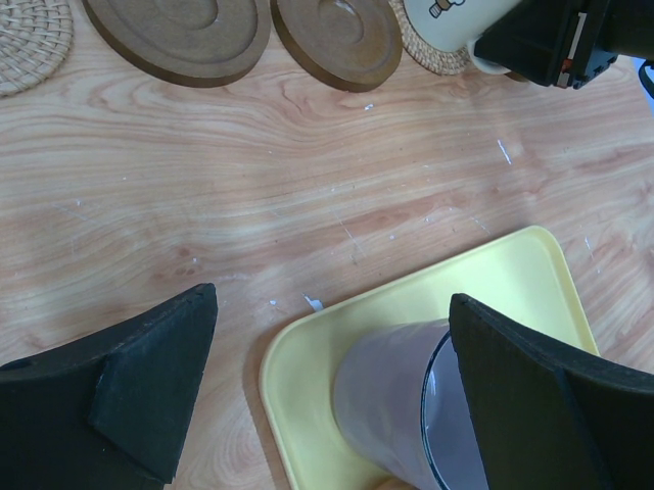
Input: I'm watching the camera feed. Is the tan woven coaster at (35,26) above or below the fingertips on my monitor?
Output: above
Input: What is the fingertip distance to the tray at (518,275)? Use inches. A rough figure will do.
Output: around 10 in
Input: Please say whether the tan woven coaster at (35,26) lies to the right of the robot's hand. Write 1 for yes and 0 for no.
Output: 0
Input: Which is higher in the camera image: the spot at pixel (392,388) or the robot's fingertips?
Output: the robot's fingertips
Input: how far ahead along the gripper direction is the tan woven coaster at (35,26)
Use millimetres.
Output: around 129 mm
